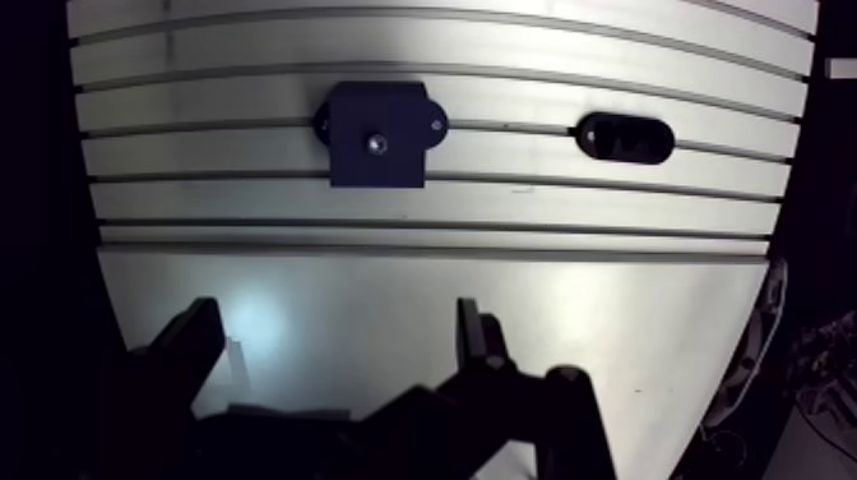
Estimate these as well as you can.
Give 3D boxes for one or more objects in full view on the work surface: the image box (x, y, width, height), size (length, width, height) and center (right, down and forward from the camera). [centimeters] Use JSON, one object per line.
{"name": "dark blue square block", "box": [315, 82, 133, 106], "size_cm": [11.2, 7.8, 7.6], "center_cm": [-4.1, -9.0, 39.2]}
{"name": "black oval plastic part", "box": [576, 112, 99, 53], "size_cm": [9.4, 4.0, 3.4], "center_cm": [18.4, -9.5, 42.3]}

